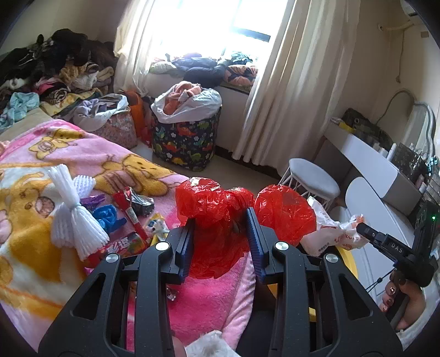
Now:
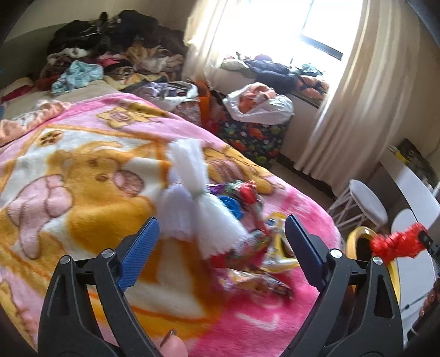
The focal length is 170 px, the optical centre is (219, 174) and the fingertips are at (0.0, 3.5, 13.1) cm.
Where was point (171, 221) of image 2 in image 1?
[57, 233]
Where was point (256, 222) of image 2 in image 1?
[133, 225]
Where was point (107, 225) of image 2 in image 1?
[29, 243]
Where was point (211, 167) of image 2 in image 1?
[102, 180]
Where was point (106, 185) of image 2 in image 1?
[30, 212]
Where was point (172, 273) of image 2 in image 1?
[69, 274]
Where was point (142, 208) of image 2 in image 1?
[49, 226]
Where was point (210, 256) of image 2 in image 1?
[83, 258]
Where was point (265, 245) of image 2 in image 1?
[142, 247]
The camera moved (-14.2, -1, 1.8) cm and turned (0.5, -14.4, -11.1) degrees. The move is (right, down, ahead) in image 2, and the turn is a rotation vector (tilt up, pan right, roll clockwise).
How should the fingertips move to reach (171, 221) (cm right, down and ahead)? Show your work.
In image 1: (57, 233)
Lens distortion: too large to triangulate
Depth by eye ≈ 17.8 cm
Right of the camera ≈ -5.3 cm
Down from the camera ≈ 5.2 cm
From the fingertips = (right, down, depth) − fingertips = (-5.3, 5.2, 17.8) − (0.0, 3.5, 13.1) = (-5.3, 1.7, 4.7) cm
If I closed now, would that point be between the fingertips? no
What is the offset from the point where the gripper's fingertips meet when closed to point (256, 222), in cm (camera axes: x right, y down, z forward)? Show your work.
In image 1: (133, 225)
Lens distortion: too large to triangulate
Depth by eye ≈ 24.2 cm
Right of the camera ≈ 5.5 cm
Down from the camera ≈ 7.1 cm
From the fingertips = (right, down, depth) − fingertips = (5.5, 7.1, 24.2) − (0.0, 3.5, 13.1) = (5.5, 3.6, 11.1) cm
If I closed now, would that point be between the fingertips? no
